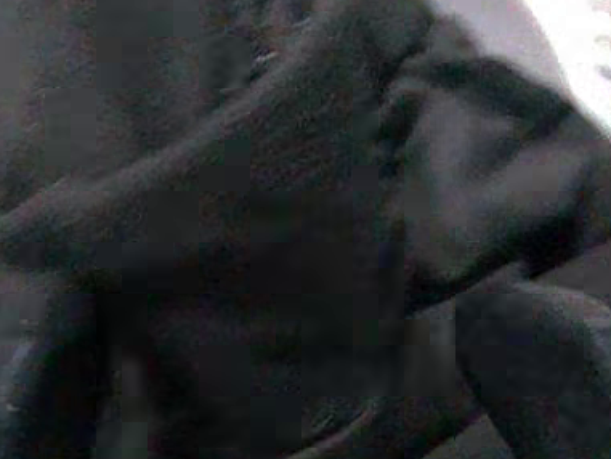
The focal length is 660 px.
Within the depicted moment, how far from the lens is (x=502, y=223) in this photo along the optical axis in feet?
0.543

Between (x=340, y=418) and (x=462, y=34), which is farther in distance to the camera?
(x=462, y=34)

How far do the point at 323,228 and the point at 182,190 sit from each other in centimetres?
2.4

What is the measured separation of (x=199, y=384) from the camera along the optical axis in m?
0.100

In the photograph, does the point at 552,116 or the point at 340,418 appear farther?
the point at 552,116

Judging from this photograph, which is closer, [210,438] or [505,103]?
[210,438]

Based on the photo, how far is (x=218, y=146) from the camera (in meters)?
0.082

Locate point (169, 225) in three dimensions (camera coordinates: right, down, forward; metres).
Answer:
(-0.018, 0.000, 0.085)

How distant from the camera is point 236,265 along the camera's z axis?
0.091m

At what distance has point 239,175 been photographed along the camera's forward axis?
8.5 cm

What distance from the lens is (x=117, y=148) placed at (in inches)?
3.72

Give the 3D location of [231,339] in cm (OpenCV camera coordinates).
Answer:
(-1.1, 1.7, 9.6)

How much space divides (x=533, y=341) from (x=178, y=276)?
4.8cm

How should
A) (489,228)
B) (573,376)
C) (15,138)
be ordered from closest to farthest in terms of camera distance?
(573,376)
(15,138)
(489,228)

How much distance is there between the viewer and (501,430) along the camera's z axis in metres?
0.094

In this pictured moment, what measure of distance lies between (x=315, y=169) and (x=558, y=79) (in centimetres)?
20.5

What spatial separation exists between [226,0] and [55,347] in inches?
2.86

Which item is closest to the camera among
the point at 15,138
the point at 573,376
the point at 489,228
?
the point at 573,376

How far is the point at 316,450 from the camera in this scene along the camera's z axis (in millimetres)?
108

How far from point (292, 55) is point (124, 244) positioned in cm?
3.4

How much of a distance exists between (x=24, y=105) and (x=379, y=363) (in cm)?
7.5

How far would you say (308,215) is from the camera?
0.095 metres

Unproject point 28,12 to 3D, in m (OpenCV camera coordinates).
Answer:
(-0.047, -0.036, 0.107)
